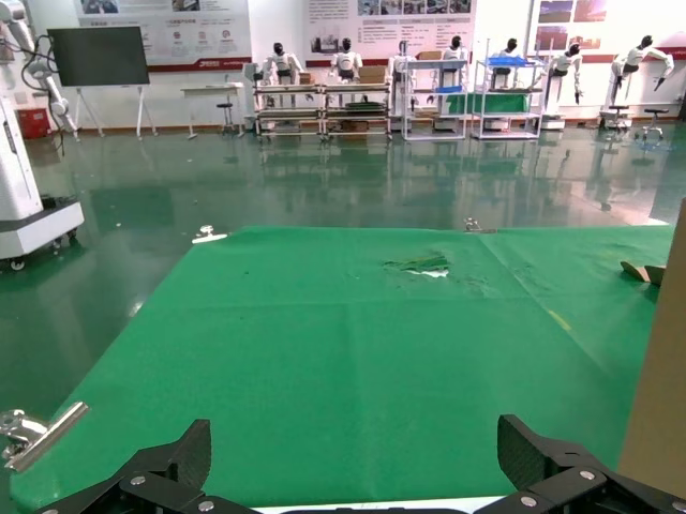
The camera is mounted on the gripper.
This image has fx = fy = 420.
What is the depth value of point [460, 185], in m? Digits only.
3.77
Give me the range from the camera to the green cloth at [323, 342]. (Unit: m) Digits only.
0.51
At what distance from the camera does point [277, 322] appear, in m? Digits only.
0.54
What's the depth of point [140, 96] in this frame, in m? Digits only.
5.77
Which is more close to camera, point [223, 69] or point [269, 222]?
point [269, 222]
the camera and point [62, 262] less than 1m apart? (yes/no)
no
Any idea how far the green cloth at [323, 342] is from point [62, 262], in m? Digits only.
2.53
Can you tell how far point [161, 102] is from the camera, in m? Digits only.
5.83
